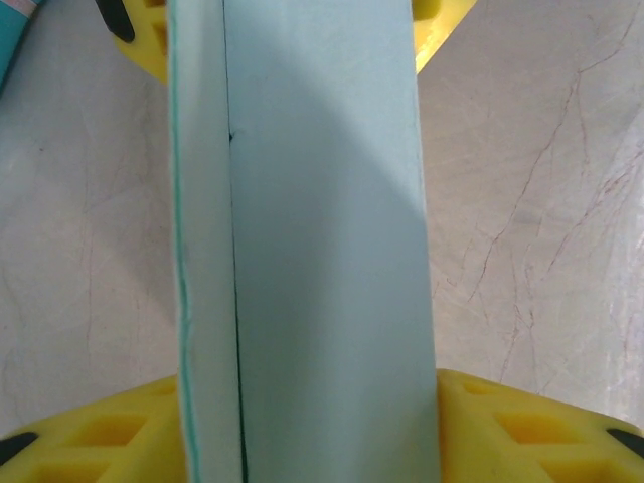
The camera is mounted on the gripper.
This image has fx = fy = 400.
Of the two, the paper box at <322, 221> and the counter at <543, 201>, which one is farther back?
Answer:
the counter
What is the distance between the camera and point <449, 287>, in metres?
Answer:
0.171 metres
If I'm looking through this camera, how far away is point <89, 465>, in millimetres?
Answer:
57 millimetres
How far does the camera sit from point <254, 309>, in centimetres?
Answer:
7.7 centimetres
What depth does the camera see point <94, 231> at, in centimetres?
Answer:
21.6 centimetres
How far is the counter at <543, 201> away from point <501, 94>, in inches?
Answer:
2.0 inches
